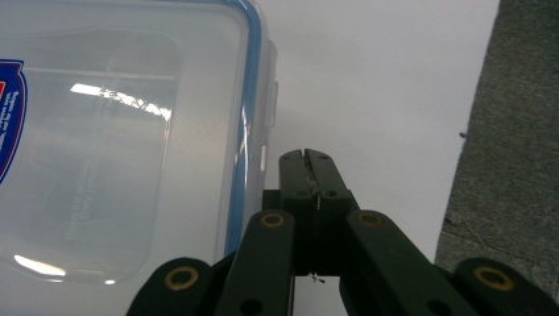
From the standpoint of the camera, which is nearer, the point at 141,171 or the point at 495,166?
the point at 141,171

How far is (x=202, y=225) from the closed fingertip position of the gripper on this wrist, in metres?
0.08

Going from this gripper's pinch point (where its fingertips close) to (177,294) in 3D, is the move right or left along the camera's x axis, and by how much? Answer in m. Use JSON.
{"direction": "left", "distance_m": 0.027}

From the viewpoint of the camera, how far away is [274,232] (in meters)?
0.07

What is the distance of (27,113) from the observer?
0.568 ft

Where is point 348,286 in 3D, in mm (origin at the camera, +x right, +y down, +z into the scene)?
(18, 33, 74)

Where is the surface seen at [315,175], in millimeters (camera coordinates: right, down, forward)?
(12, 6, 92)

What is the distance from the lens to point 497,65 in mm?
962

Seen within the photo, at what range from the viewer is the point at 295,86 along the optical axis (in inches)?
7.81

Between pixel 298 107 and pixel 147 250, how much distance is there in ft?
0.42

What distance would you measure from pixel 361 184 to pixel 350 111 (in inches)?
1.99

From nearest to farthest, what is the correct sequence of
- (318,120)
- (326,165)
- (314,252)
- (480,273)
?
(480,273)
(314,252)
(326,165)
(318,120)

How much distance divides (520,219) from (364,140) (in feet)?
3.18

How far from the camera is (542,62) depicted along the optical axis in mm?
956

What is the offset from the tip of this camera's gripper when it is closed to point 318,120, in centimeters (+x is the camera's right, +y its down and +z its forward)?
(1.8, -3.2, 8.2)

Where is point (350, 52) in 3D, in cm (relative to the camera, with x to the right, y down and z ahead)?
(5.0, -7.5, 20.3)

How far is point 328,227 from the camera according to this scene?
0.262 feet

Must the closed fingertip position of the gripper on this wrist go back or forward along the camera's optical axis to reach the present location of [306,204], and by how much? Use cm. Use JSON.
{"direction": "back", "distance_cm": 3.3}

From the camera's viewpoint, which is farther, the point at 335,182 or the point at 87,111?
the point at 87,111

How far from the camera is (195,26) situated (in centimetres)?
18.5

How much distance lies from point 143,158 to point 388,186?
15.4cm

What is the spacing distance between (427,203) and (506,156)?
0.95 meters

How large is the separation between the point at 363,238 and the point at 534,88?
1230mm

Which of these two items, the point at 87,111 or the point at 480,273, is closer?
the point at 480,273

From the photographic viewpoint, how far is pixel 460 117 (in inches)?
7.57

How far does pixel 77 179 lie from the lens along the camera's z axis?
0.17 metres

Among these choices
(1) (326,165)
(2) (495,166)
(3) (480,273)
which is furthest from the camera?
(2) (495,166)
